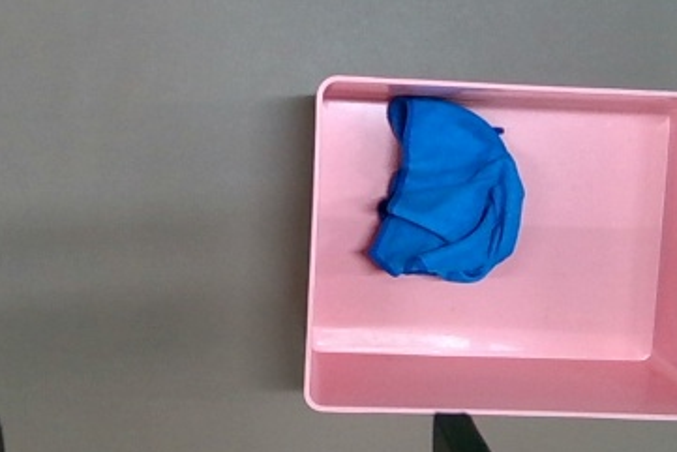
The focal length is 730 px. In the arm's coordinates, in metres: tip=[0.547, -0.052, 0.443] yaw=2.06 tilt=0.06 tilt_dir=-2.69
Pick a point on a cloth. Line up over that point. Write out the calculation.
Cloth: pixel (451, 190)
Spot straight below the gripper: (248, 204)
Error right in the picture ≈ 0.163 m
Error up in the picture ≈ 0.013 m
Picture right, in the arm's axes = (cos(yaw), sin(yaw)) = (cos(2.06), sin(2.06)) = (-0.470, 0.883)
Picture up, in the arm's axes = (-sin(yaw), cos(yaw)) = (-0.883, -0.470)
Move = error right * picture right + error up * picture up = 0.163 * (-0.470, 0.883) + 0.013 * (-0.883, -0.470) = (-0.088, 0.138) m
New position = tip + move = (0.547, -0.052) + (-0.088, 0.138) = (0.459, 0.086) m
Distance to move = sqrt((-0.088)^2 + 0.138^2) = 0.164 m
Lined up before moving (within 0.02 m)? 0.164 >= 0.02, so no
